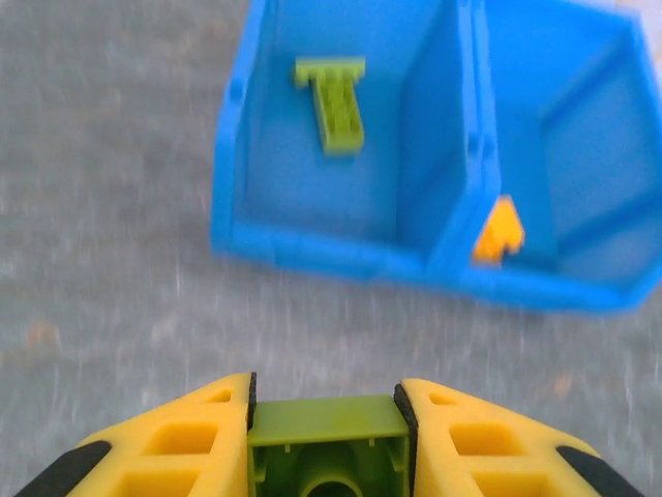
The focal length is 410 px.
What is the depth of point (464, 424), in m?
0.070
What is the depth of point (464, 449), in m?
0.069
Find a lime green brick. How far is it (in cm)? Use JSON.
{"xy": [343, 445], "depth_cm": 7.6}
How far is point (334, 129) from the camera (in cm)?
33.9
